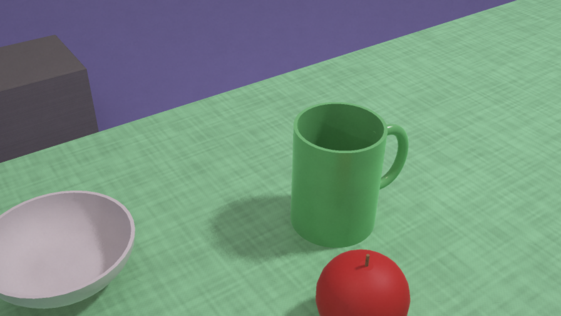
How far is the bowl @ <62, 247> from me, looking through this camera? approx. 524 mm
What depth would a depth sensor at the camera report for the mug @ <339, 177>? approx. 489 mm
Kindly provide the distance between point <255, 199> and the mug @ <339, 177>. approx. 124 mm
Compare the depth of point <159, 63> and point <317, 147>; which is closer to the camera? point <317, 147>
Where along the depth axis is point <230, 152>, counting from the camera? approx. 652 mm
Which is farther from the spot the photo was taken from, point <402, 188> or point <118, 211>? point <402, 188>
